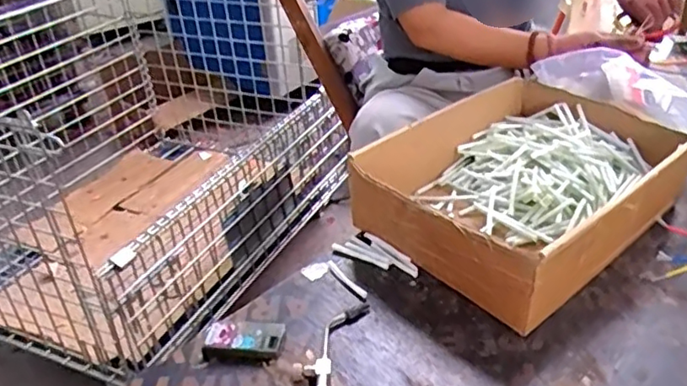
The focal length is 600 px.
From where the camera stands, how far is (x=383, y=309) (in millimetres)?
566

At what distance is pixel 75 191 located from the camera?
5.384 ft

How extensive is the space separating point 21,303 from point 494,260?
1003 millimetres

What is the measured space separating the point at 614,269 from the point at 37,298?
103.6 cm

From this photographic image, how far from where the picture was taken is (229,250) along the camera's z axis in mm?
1240

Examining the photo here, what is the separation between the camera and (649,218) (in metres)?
0.614

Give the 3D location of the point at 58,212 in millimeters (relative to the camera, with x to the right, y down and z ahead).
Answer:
(-677, 46, 1472)

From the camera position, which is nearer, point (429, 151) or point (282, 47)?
point (429, 151)

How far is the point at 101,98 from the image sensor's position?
1701mm

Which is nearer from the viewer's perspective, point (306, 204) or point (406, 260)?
point (406, 260)

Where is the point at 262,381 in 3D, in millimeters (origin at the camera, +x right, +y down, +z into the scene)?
(-67, 157, 508)

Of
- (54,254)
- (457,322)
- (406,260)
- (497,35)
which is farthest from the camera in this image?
(54,254)

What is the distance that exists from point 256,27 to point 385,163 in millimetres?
982

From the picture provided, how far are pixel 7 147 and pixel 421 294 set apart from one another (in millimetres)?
1107

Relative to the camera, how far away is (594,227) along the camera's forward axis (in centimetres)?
52.4

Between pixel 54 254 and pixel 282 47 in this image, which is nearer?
pixel 54 254

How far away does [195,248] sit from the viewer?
114.0 cm

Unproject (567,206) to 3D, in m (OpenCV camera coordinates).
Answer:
(0.243, 0.015, 0.635)

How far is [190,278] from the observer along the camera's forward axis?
1.126 meters

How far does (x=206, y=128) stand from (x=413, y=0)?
3.273 feet

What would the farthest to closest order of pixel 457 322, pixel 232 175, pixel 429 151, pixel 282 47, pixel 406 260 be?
pixel 282 47 > pixel 232 175 > pixel 429 151 > pixel 406 260 > pixel 457 322

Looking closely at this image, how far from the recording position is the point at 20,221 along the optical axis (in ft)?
4.539

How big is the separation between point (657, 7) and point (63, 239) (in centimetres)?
129.5
